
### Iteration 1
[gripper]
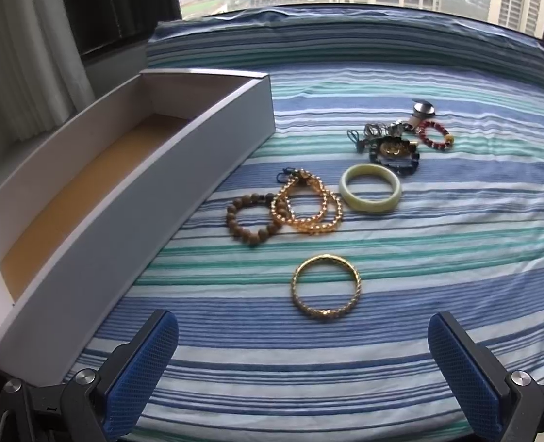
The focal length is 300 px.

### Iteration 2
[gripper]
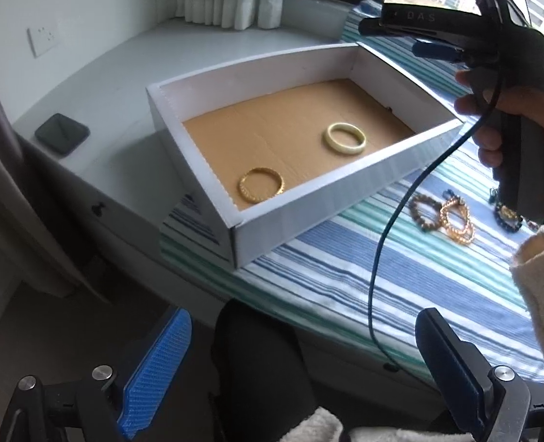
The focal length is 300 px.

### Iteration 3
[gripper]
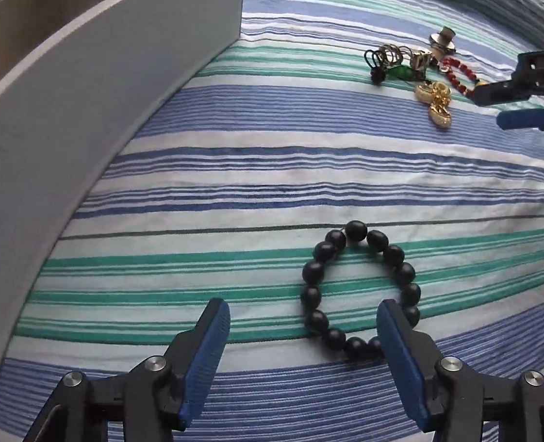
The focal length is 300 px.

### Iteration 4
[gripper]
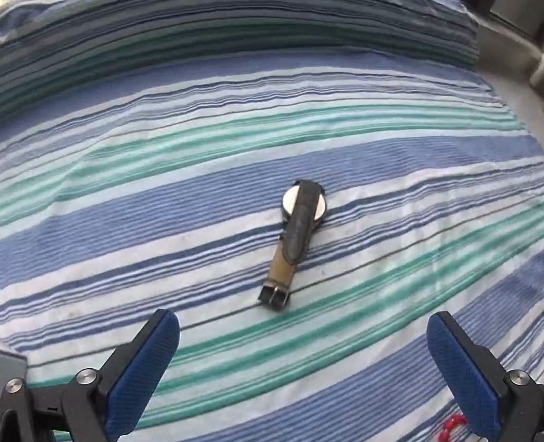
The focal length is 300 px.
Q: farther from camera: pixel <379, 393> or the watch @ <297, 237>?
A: The watch @ <297, 237>.
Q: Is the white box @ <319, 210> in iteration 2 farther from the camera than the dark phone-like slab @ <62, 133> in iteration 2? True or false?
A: False.
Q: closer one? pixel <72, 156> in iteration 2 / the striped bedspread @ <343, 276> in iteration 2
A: The striped bedspread @ <343, 276> in iteration 2.
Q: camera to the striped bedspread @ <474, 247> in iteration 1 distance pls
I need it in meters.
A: 0.274 m.
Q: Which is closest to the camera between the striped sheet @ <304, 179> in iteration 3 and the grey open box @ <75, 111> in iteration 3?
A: The grey open box.
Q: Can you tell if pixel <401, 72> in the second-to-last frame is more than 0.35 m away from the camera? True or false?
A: False.
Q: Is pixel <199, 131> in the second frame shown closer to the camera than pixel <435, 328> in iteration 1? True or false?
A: False.
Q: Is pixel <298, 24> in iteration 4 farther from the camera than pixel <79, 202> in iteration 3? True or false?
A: True.
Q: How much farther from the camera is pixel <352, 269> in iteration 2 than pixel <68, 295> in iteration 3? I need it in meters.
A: 0.236 m.
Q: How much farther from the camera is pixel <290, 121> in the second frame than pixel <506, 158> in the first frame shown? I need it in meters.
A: 0.167 m.
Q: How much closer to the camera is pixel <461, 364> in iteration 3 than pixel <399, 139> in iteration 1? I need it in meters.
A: 0.315 m.
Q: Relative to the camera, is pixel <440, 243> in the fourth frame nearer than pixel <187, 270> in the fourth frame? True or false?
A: False.
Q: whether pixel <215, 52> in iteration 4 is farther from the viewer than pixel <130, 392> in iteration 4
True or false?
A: True.
